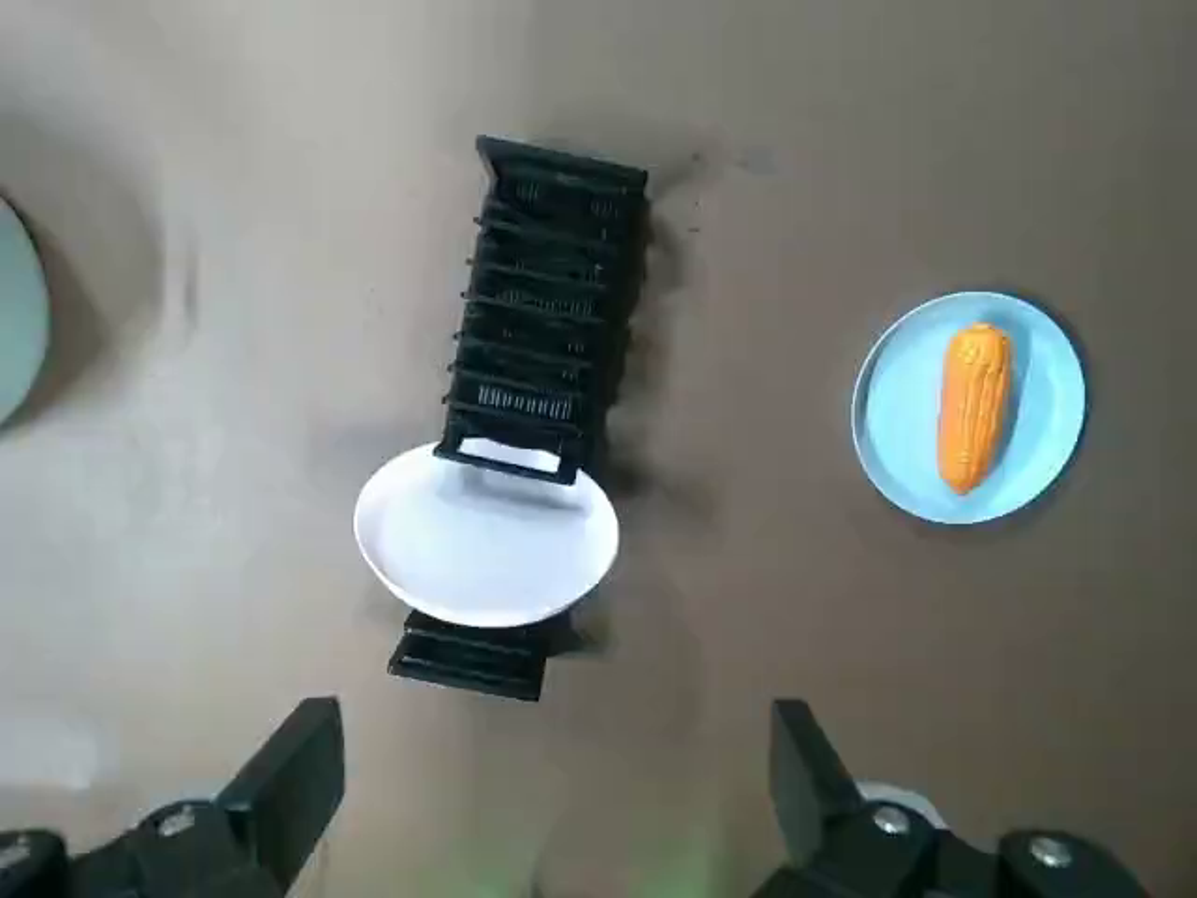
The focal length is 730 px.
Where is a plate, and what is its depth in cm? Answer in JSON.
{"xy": [898, 421], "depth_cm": 58.9}
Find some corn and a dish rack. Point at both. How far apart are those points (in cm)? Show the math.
Corn: at (973, 406), depth: about 54.9 cm
Dish rack: at (543, 318), depth: about 54.7 cm
Gap in the image plane: about 33.4 cm
Depth gap = 54.9 - 54.7 = 0.2 cm
Straight-line distance = sqrt(gap in the image plane^2 + depth gap^2) = sqrt(33.4^2 + 0.2^2) = 33.4 cm
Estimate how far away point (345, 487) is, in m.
0.610
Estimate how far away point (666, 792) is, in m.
0.652
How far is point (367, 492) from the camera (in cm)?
51.9
